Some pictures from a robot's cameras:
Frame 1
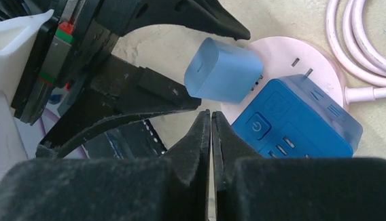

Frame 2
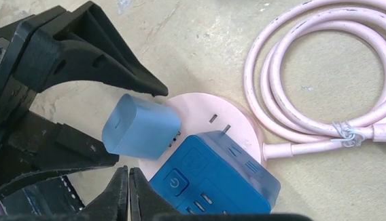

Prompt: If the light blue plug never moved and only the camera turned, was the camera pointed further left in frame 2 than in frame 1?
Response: no

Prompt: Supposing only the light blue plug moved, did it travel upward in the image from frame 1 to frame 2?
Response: no

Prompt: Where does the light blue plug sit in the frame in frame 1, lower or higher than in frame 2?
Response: higher

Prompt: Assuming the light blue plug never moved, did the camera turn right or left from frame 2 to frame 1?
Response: left

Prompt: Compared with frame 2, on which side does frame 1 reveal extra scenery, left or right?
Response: left

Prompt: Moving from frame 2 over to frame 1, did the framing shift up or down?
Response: down

